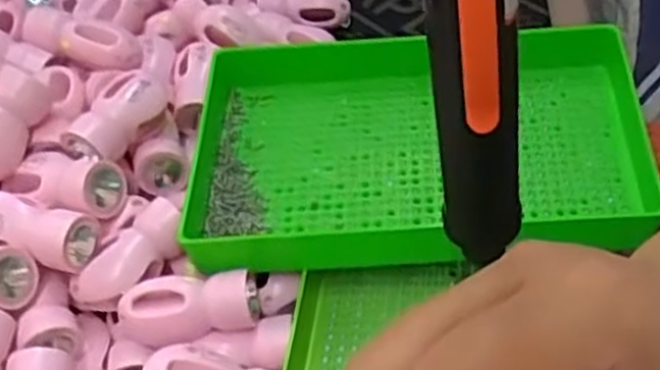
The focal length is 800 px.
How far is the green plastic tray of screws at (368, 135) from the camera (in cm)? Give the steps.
Edge pixels: (189, 169), (649, 138)
True span: about 25.9 cm
Span in pixels = sqrt((649 - 189)^2 + (169 - 138)^2) = 461 px
Depth = focal length * true span / span in pixels = 800 * 25.9 / 461 = 44.9 cm
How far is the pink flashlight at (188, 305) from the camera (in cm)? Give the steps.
Edge pixels: (117, 321), (258, 300)
True span: about 7.2 cm
Span in pixels = sqrt((258 - 117)^2 + (321 - 300)^2) = 143 px
Depth = focal length * true span / span in pixels = 800 * 7.2 / 143 = 40.3 cm
